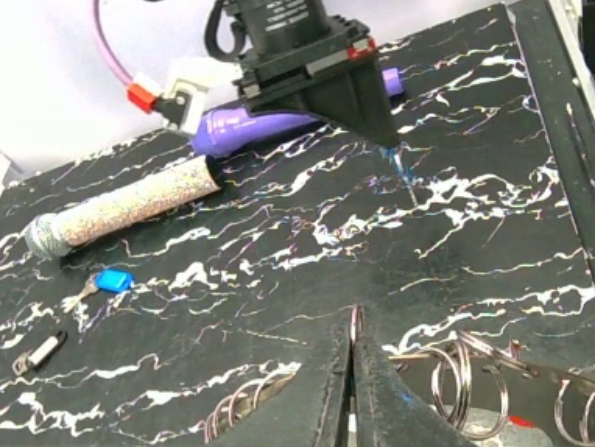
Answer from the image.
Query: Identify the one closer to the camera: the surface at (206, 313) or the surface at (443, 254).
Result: Of the surface at (206, 313) and the surface at (443, 254), the shallower in depth is the surface at (443, 254).
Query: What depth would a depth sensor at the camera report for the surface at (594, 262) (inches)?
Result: In camera coordinates, the surface at (594, 262) has a depth of 16.3 in.
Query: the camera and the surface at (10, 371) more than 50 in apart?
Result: no
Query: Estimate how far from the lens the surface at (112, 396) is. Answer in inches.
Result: Measured from the camera, the surface at (112, 396) is 21.5 in away.
